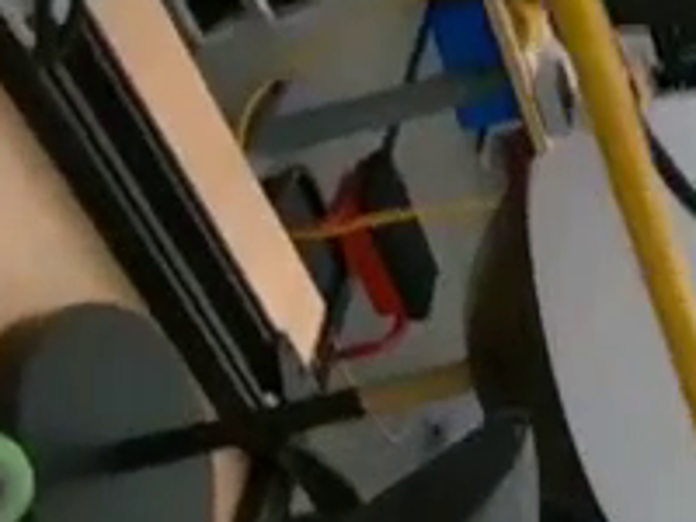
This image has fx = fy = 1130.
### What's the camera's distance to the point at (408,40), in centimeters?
approximately 367.6cm

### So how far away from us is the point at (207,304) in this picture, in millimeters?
approximately 698mm

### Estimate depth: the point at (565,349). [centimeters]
approximately 41.7cm

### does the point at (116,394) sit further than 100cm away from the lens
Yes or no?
no

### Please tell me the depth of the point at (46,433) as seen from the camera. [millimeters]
approximately 528mm

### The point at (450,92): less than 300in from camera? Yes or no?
yes

